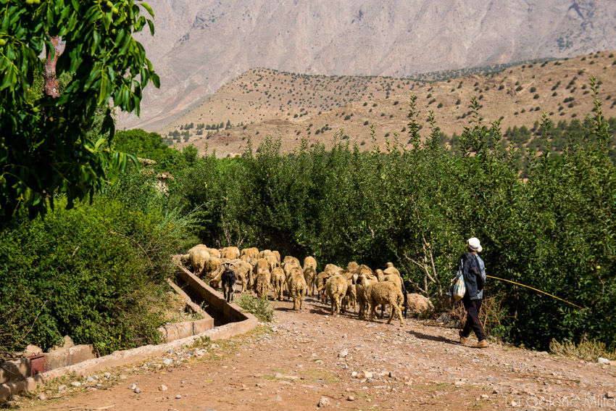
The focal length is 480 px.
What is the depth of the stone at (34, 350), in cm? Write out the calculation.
Edge pixels: (23, 354), (42, 350)
Real size ≈ 27.6 cm
Apparent size = sqrt((42 - 23)^2 + (354 - 350)^2) = 19 px
Depth = focal length * real size / apparent size = 480 * 27.6 / 19 = 697.3 cm
